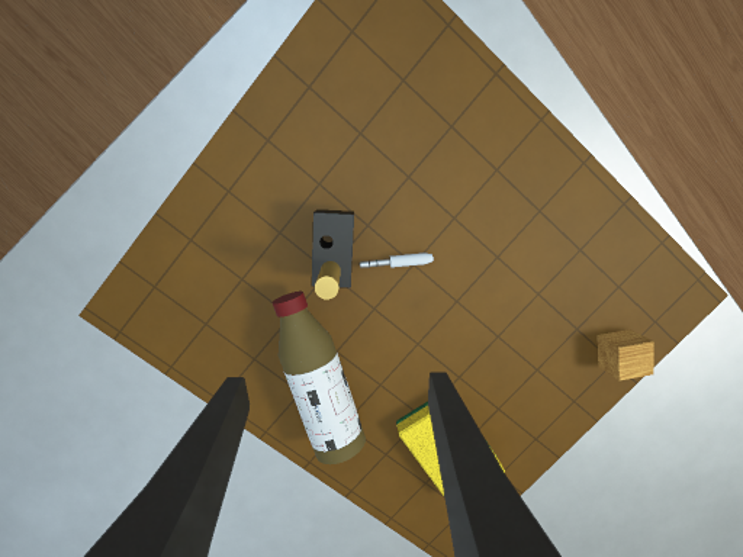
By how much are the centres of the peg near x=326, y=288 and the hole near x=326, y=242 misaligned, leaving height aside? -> 2.5 cm
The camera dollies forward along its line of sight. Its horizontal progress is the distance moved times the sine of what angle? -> 13 deg
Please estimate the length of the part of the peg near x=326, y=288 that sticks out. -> 6.1 cm
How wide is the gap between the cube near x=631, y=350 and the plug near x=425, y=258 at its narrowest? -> 19.6 cm
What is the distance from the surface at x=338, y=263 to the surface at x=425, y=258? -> 8.8 cm
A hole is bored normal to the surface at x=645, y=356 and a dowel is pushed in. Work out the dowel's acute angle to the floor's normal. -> 0 deg
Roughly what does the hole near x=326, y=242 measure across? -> 1.2 cm
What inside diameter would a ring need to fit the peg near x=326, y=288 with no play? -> 1.7 cm
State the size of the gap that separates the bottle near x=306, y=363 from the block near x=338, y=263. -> 1.3 cm
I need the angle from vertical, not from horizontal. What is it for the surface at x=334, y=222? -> 90 deg
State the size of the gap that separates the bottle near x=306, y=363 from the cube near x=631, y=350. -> 25.8 cm
